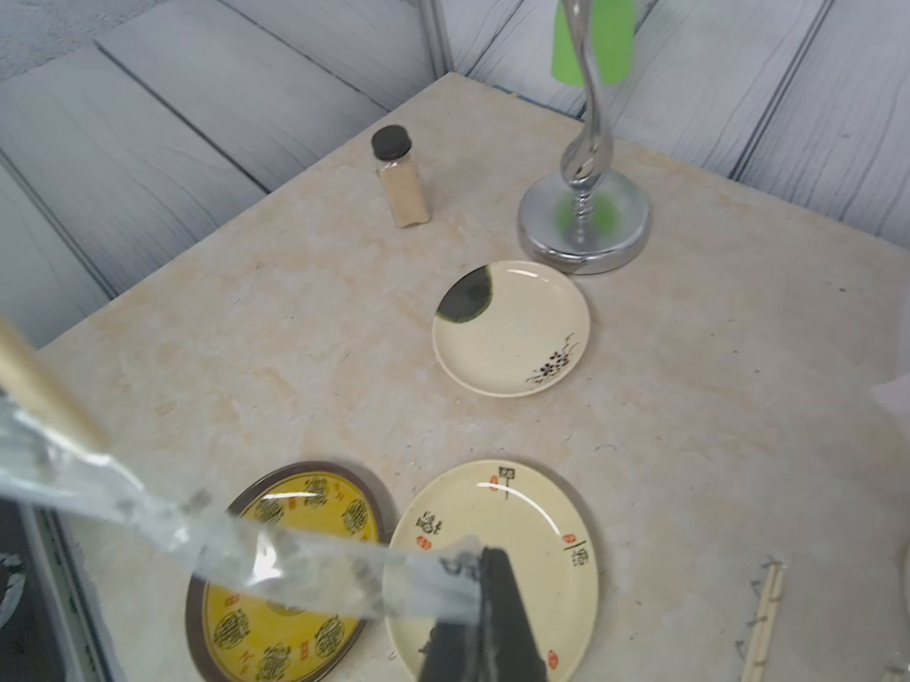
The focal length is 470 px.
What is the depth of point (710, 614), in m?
0.31
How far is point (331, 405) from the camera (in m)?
0.44
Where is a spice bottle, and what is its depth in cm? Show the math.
Pixel: (403, 177)
Edges: (386, 126), (412, 226)
Size in pixels = sqrt((412 - 386)**2 + (226 - 126)**2) = 103 px
True size ~ 11.0 cm
Depth = focal length * true size / size in pixels = 470 * 11.0 / 103 = 50.2 cm
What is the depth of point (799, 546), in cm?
32.6
